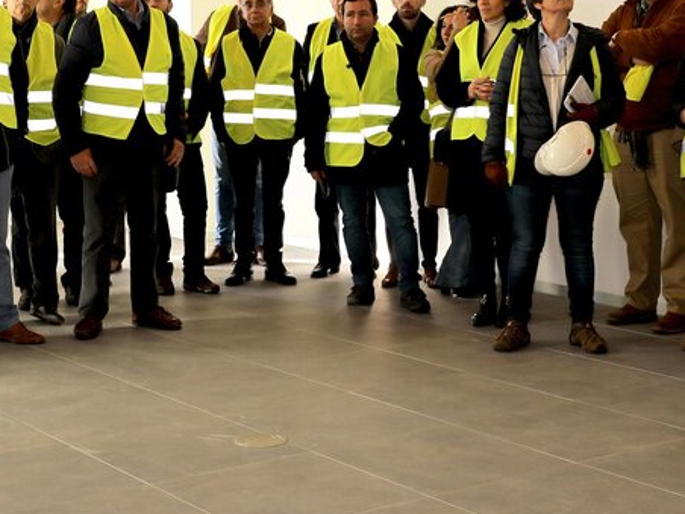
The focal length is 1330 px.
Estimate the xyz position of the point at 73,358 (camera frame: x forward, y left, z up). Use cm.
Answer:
(543, 110, -41)

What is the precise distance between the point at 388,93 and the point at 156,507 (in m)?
3.30

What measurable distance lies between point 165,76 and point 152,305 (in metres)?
1.03

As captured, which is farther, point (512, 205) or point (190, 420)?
point (512, 205)

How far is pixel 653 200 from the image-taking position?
20.5 feet

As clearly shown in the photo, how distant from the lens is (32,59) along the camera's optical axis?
6.05 m

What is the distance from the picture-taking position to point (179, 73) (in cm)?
603

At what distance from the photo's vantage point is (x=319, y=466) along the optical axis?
3.97m

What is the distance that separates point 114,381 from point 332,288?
233 cm

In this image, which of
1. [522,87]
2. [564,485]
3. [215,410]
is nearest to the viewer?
[564,485]

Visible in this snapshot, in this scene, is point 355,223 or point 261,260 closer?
point 355,223

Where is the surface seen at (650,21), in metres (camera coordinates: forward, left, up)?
(5.95, -1.37, 1.05)

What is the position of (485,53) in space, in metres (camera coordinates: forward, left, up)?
(6.29, -0.68, 0.96)

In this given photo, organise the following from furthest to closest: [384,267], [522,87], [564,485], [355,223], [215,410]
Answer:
[384,267], [355,223], [522,87], [215,410], [564,485]

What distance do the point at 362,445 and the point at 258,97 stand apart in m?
3.15

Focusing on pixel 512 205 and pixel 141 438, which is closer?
pixel 141 438

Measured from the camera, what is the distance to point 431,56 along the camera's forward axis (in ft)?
22.3

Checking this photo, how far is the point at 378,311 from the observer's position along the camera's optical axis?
651cm

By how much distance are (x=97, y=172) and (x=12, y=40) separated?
0.69 m

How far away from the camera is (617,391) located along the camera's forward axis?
494 centimetres

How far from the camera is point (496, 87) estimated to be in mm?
5591

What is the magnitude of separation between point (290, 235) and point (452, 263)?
7.27ft

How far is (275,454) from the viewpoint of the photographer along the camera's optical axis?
161 inches
